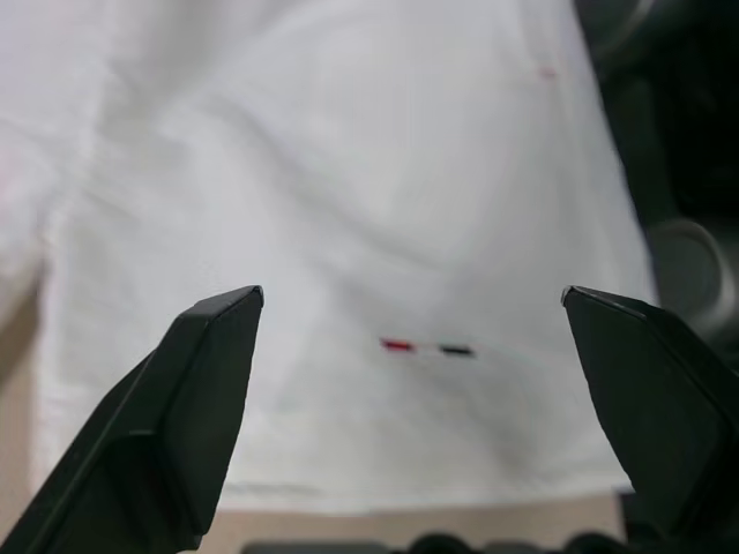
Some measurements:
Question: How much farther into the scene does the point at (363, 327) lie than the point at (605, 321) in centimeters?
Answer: about 9.5 cm

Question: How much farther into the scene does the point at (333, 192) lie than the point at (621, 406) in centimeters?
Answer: about 11.7 cm

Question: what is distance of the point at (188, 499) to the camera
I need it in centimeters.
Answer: about 6.5 cm

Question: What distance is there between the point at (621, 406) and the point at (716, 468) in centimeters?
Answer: about 2.2 cm

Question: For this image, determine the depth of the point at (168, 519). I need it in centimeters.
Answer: about 6.5 cm

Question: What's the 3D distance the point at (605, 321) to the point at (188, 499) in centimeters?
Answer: about 7.9 cm

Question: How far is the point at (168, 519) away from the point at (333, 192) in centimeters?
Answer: about 15.4 cm

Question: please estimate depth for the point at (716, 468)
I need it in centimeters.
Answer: about 6.1 cm

